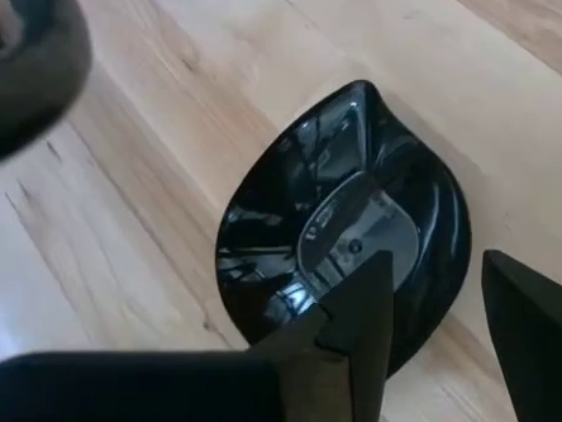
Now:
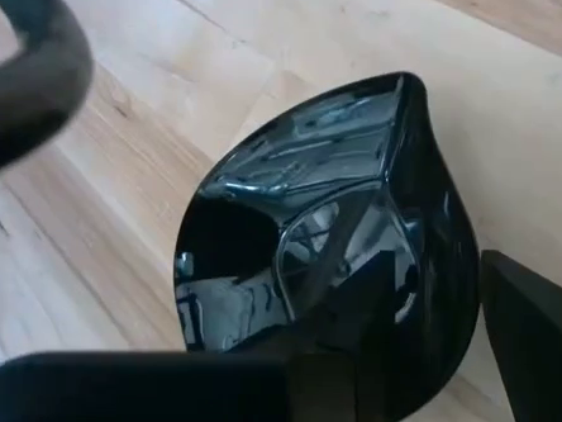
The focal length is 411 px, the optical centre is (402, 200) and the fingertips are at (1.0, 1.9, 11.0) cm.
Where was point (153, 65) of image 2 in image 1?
[226, 29]
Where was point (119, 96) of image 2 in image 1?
[187, 50]
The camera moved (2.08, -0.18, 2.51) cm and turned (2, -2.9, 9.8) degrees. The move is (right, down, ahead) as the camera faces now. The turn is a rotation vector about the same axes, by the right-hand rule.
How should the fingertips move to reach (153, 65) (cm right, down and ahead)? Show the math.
Same point in image 1: (226, 29)
Lens distortion: small
Corrected for the turn = (226, 29) rotated by (-2, 2.9, -9.8) degrees = (228, 78)
Parallax in x = 228 − 153 = 75 px
Pixels from centre = 228 − 402 = -174 px
Depth = (focal length × move right − pixels from centre × move ahead) ÷ parallax = (411 × 2.08 − (-174) × 2.51) ÷ 75 = (854.88 − (-436.74)) ÷ 75 = 1291.62 ÷ 75 = 17.2 cm
Right of the camera = (x − centre x) × depth ÷ focal length = (153 − 402) × 17.2 ÷ 411 = -10.4 cm
Down from the camera = (y − centre y) × depth ÷ focal length = (65 − 200) × 17.2 ÷ 411 = -5.6 cm
From the fingertips = (right, down, depth) − fingertips = (-10.4, -5.6, 17.2) − (1.0, 1.9, 11.0) = (-11.4, -7.5, 6.2) cm
Between the fingers? no
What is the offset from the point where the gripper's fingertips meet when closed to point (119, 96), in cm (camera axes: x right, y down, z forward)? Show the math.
Same point in image 1: (187, 50)
Lens distortion: small
Corrected for the turn = (187, 50) rotated by (-2, 2.9, -9.8) degrees = (195, 105)
Parallax in x = 195 − 119 = 76 px
Pixels from centre = 195 − 402 = -207 px
Depth = (focal length × move right − pixels from centre × move ahead) ÷ parallax = (411 × 2.08 − (-207) × 2.51) ÷ 76 = (854.88 − (-519.57)) ÷ 76 = 1374.45 ÷ 76 = 18.1 cm
Right of the camera ≈ -12.6 cm
Down from the camera ≈ -4.6 cm
From the fingertips = (right, down, depth) − fingertips = (-12.6, -4.6, 18.1) − (1.0, 1.9, 11.0) = (-13.6, -6.5, 7.1) cm
Between the fingers? no
